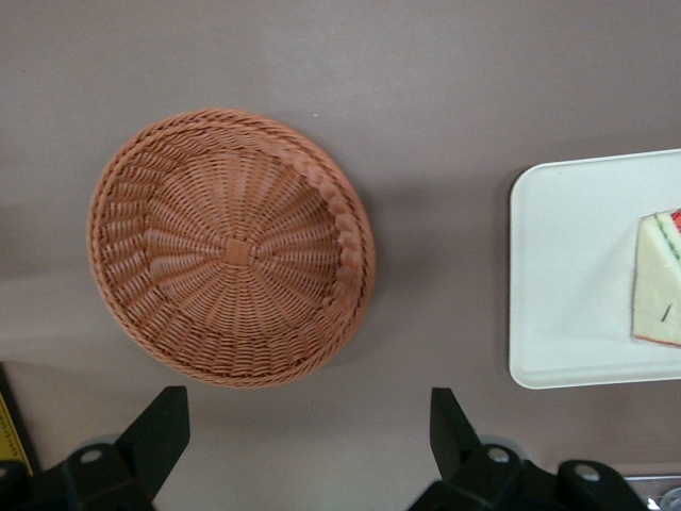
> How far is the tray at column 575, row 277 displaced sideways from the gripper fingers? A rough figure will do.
27 cm right.
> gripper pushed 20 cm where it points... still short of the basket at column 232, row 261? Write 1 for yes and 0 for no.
1
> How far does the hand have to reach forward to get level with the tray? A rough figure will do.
Something like 29 cm.
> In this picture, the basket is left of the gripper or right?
Going by the photo, left.
